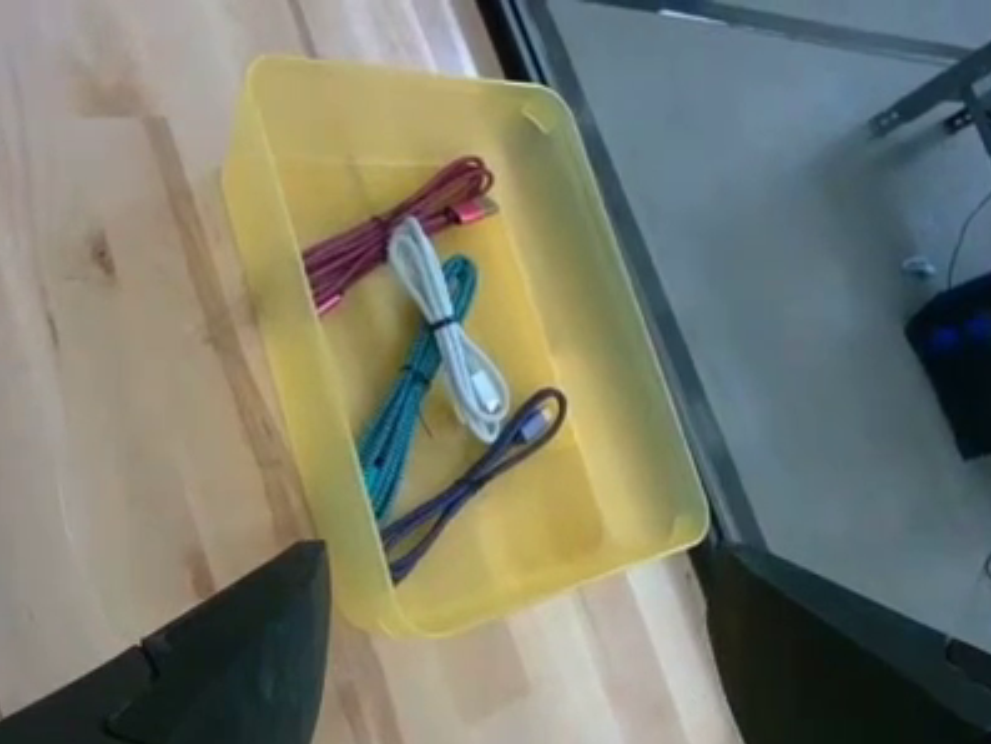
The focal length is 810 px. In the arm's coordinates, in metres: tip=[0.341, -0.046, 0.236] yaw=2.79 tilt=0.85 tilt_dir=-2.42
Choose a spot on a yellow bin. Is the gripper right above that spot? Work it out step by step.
Yellow bin: pixel (350, 128)
Spot straight below the gripper: (177, 696)
Error right in the picture ~ 0.046 m
Error up in the picture ~ 0.273 m
Picture right, in the arm's axes = (cos(yaw), sin(yaw)) = (cos(2.79), sin(2.79)) = (-0.939, 0.344)
Picture up, in the arm's axes = (-sin(yaw), cos(yaw)) = (-0.344, -0.939)
Move = error right * picture right + error up * picture up = 0.046 * (-0.939, 0.344) + 0.273 * (-0.344, -0.939) = (-0.137, -0.241) m
Target = tip + move = (0.341, -0.046) + (-0.137, -0.241) = (0.204, -0.287) m
Length of the move = sqrt((-0.137)**2 + (-0.241)**2) = 0.277 m
Lined up (within 0.02 m)? 0.277 >= 0.02, so no
